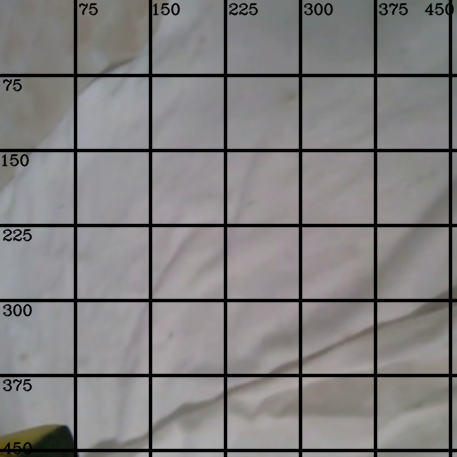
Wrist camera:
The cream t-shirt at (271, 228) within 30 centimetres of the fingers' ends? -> yes
